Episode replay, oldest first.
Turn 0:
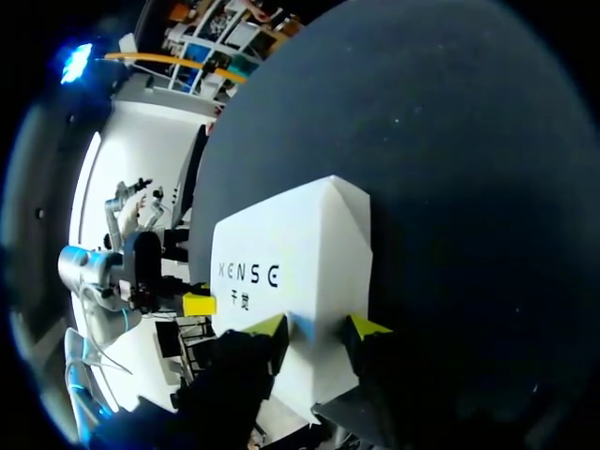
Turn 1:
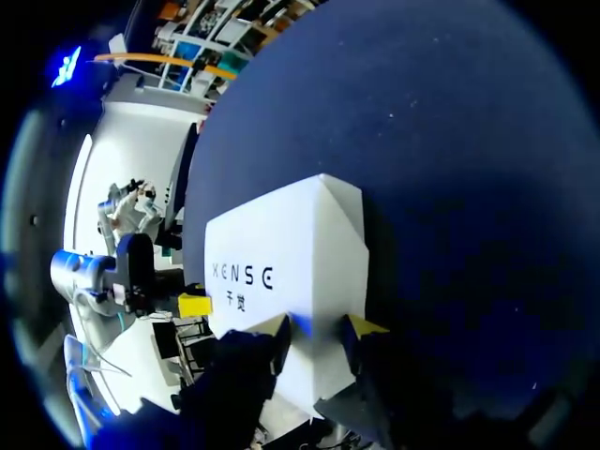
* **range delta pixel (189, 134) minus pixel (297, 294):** 0.942m
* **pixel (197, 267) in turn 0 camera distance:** 0.509m
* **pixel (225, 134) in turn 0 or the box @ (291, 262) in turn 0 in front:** The box @ (291, 262) in turn 0
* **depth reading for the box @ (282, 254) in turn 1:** 0.113m
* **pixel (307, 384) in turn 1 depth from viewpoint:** 0.101m
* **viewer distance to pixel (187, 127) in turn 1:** 2.486m
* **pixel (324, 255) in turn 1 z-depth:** 0.102m
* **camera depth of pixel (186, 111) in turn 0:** 2.240m
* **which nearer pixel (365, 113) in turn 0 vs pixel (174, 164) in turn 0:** Pixel (365, 113) in turn 0
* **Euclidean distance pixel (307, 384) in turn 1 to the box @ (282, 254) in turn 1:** 0.086m
